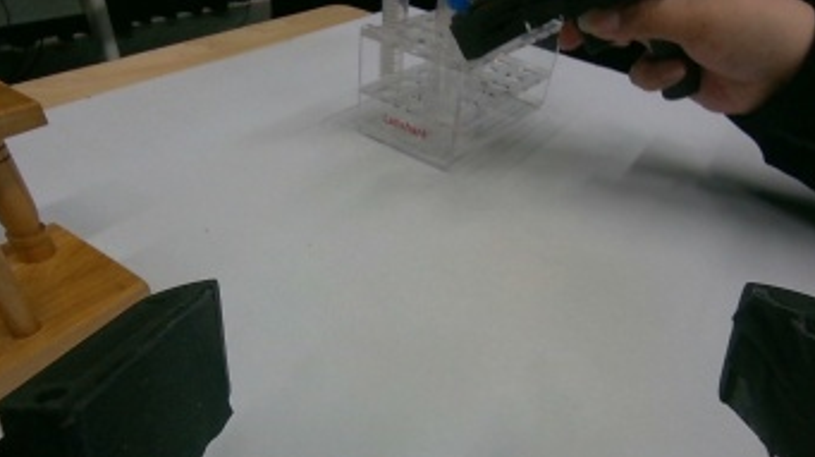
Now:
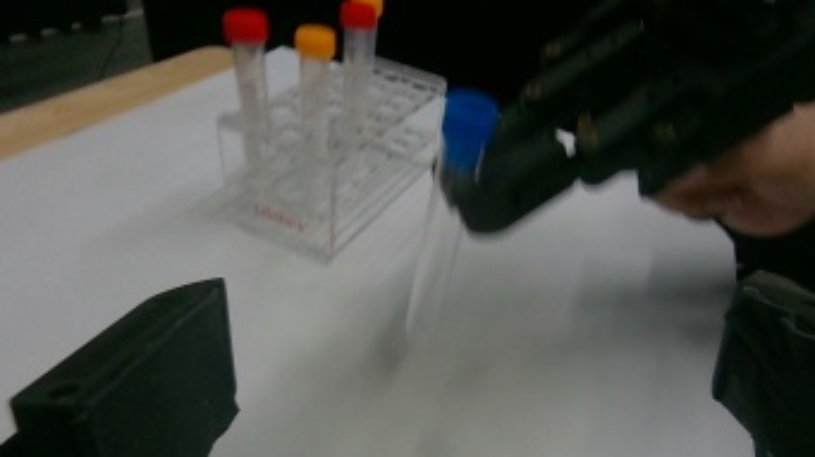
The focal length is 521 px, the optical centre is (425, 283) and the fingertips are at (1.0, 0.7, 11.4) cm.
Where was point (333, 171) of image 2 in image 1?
[459, 85]
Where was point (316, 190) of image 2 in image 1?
[443, 102]
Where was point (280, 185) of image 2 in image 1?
[410, 97]
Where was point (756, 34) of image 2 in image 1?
out of view
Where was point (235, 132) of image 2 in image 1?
[374, 43]
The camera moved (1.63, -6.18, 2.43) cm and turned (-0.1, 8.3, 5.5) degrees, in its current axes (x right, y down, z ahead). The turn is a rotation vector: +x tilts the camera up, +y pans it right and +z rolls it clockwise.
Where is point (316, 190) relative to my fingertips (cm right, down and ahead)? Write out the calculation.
Same point in image 1: (443, 102)
Lens distortion: small
Corrected for the turn = (443, 102) rotated by (0.1, -8.3, -5.5) degrees = (350, 102)
Shift in y = 102 − 190 = -88 px
Pixels from centre = 102 − 283 = -181 px
Depth = (focal length × move down − pixels from centre × move ahead) / shift = (521 × (-6.18) − (-181) × 2.43) / (-88) = (-3219.78 − (-439.83)) / (-88) = -2779.95 / (-88) = 31.6 cm
Right of the camera = (x − centre x) × depth / focal length = (316 − 425) × 31.6 / 521 = -6.6 cm
Down from the camera = (y − centre y) × depth / focal length = (190 − 283) × 31.6 / 521 = -5.6 cm
Offset = (right, down, depth) − fingertips = (-6.6, -5.6, 31.6) − (1.0, 0.7, 11.4) = (-7.6, -6.3, 20.2) cm
Is that point where the fingertips would close? no
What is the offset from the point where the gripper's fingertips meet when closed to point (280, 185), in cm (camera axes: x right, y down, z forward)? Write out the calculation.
Same point in image 1: (410, 97)
Lens distortion: small
Corrected for the turn = (410, 97) rotated by (0.1, -8.3, -5.5) degrees = (315, 99)
Shift in y = 99 − 185 = -86 px
Pixels from centre = 99 − 283 = -184 px
Depth = (focal length × move down − pixels from centre × move ahead) / shift = (521 × (-6.18) − (-184) × 2.43) / (-86) = (-3219.78 − (-447.12)) / (-86) = -2772.66 / (-86) = 32.2 cm
Right of the camera = (x − centre x) × depth / focal length = (280 − 425) × 32.2 / 521 = -9.0 cm
Down from the camera = (y − centre y) × depth / focal length = (185 − 283) × 32.2 / 521 = -6.1 cm
Offset = (right, down, depth) − fingertips = (-9.0, -6.1, 32.2) − (1.0, 0.7, 11.4) = (-10.0, -6.8, 20.8) cm
Is that point where the fingertips would close? no
